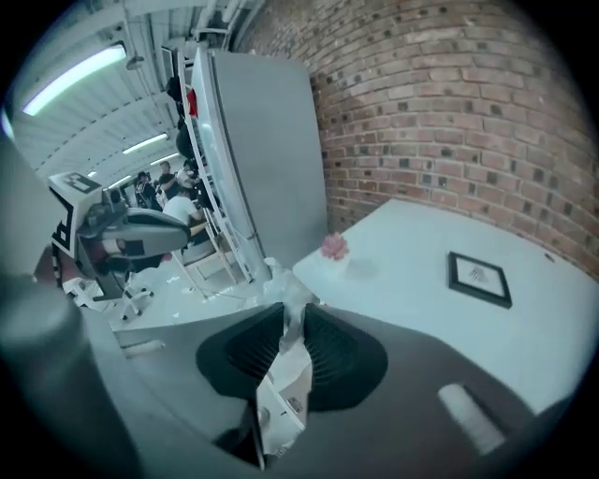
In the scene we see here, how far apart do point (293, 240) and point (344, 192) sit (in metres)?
0.424

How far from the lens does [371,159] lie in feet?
1.929

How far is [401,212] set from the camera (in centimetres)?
45.9

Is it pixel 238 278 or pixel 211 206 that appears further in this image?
pixel 238 278

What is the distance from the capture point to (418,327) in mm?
151

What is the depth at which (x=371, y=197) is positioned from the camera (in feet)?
2.245

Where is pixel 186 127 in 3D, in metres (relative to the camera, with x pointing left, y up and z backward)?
(0.767, 0.754, -0.667)

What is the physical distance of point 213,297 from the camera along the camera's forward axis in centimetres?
120.8

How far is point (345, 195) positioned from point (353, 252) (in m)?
0.582

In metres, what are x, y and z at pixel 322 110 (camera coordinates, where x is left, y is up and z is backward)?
(-0.136, 0.719, -0.639)

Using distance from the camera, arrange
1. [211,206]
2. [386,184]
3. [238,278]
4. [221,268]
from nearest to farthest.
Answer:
[386,184] < [211,206] < [238,278] < [221,268]

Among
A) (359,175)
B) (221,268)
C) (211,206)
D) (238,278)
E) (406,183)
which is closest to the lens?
(406,183)

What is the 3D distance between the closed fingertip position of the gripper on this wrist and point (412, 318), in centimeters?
20.8

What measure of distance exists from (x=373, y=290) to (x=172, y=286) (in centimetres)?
216.5

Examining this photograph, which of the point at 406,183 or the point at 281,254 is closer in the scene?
the point at 406,183

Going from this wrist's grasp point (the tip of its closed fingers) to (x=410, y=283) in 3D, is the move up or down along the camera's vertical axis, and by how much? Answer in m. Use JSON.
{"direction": "down", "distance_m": 0.034}

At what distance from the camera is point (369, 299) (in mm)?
217

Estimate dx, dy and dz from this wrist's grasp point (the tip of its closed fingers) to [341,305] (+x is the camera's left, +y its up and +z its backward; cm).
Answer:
(-8.0, -6.3, -11.5)

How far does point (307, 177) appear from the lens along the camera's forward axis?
72.4 centimetres

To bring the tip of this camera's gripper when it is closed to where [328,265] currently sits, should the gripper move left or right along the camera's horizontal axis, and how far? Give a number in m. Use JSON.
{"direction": "right", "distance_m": 0.064}

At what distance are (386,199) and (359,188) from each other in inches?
6.19

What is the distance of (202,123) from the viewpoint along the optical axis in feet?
1.554

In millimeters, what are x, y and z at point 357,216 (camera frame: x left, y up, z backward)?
(-353, 125, -811)

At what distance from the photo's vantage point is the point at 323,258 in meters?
0.271

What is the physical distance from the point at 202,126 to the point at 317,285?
83.5 centimetres

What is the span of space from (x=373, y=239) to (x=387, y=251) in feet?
0.192

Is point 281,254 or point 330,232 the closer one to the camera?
point 281,254
